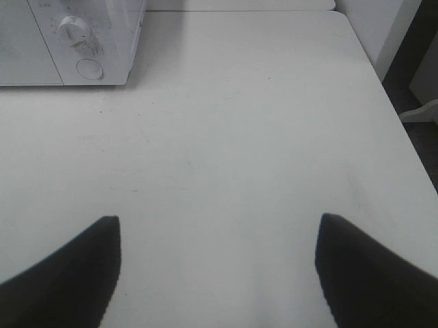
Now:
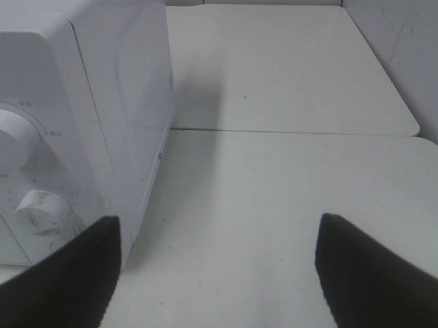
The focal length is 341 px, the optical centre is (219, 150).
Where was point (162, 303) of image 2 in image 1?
[153, 103]
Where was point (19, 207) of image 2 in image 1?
[60, 24]
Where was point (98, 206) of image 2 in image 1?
[108, 29]
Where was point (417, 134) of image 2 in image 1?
[333, 9]
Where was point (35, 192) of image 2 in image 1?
[69, 17]
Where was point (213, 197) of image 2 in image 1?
[182, 51]
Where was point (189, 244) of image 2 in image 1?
[167, 76]
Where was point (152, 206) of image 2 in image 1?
[139, 57]
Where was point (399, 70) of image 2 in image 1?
out of view
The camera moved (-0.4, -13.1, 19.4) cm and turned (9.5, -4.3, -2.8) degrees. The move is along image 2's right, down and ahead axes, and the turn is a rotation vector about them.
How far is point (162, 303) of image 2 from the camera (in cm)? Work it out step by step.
Same point in image 1: (153, 103)
Lens distortion: small
With the camera's turn undone = (153, 103) rotated by (-9.5, 4.3, 2.8) degrees = (181, 158)
Shift in y = 158 - 303 = -145 px
Pixels from centre = 158 - 150 = 8 px
Depth = (focal length · move down - pixels from centre · move ahead) / shift = (341 · (-13.1) - 8 · 19.4) / (-145) = (-4467.1 - 155.2) / (-145) = -4622.3 / (-145) = 31.9 cm
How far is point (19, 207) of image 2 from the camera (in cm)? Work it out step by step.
Same point in image 1: (60, 24)
Lens distortion: small
With the camera's turn undone = (60, 24) rotated by (-9.5, 4.3, 2.8) degrees = (101, 81)
Shift in y = 81 - 207 = -126 px
Pixels from centre = 81 - 150 = -69 px
Depth = (focal length · move down - pixels from centre · move ahead) / shift = (341 · (-13.1) - (-69) · 19.4) / (-126) = (-4467.1 - (-1338.6)) / (-126) = -3128.5 / (-126) = 24.8 cm
